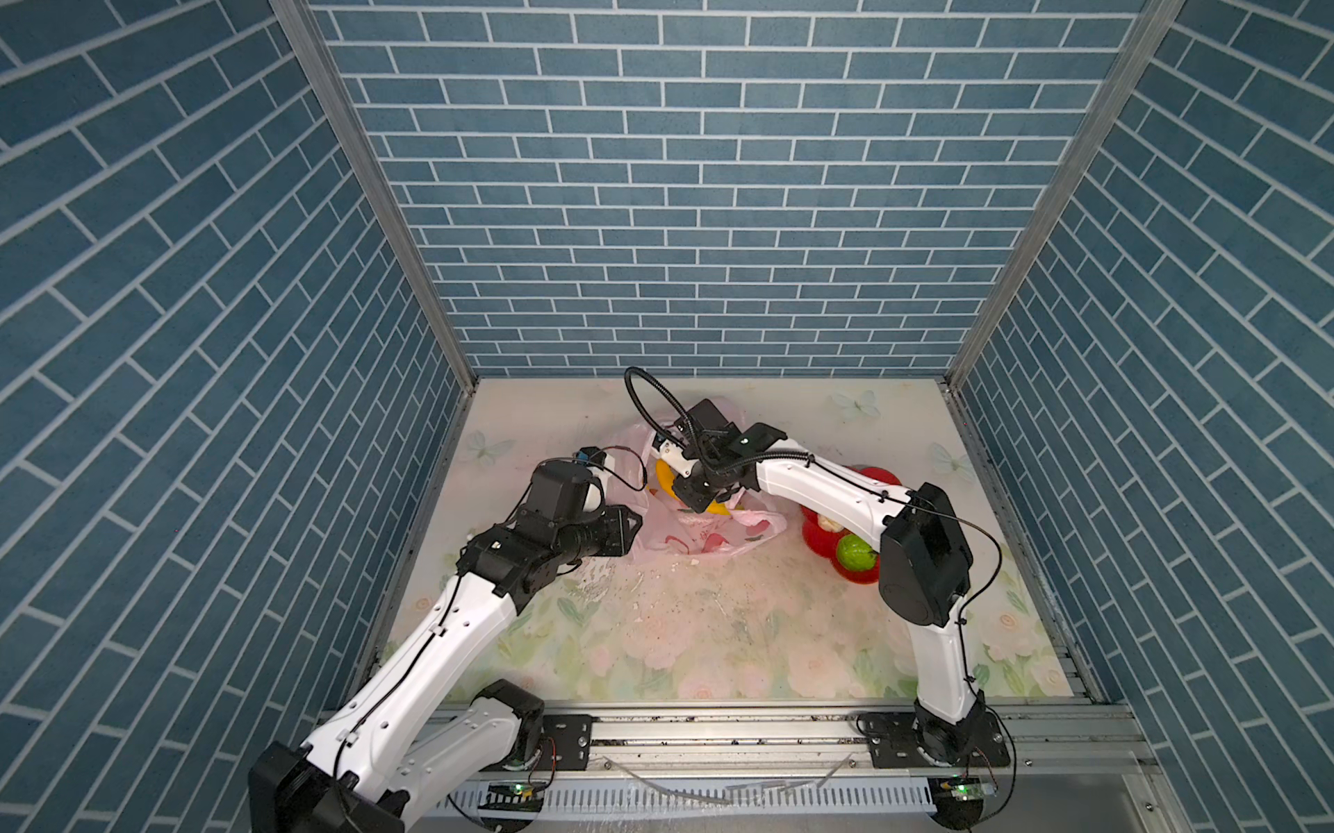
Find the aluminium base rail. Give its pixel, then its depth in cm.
(1046, 742), 77.2 cm
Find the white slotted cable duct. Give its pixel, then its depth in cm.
(562, 797), 71.4 cm
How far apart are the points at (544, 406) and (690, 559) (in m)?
0.523
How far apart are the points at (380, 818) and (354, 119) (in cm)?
94.6
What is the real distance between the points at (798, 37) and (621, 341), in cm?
66.0
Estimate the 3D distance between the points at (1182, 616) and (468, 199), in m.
1.287
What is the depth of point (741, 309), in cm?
111.5
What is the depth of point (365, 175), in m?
0.867
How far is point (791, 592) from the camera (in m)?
0.907
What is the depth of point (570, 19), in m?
0.725
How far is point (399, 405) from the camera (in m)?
0.981
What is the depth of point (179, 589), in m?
0.560
